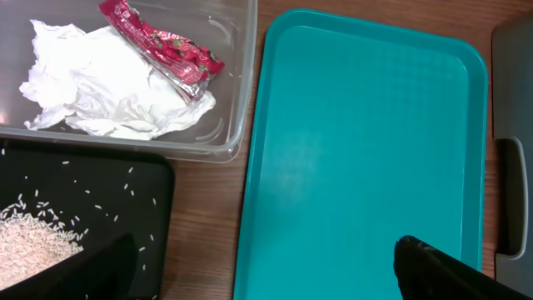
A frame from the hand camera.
Relative to where the jaws point in the wrist view, the crumpled white tissue at (109, 92) is 4 mm up.
Depth-wise, along the approach, the crumpled white tissue at (109, 92) lies in front of the fingers by 209 mm.
The left/right gap between the gripper fingers and the crumpled white tissue at (109, 92) measures 165 mm to the left.
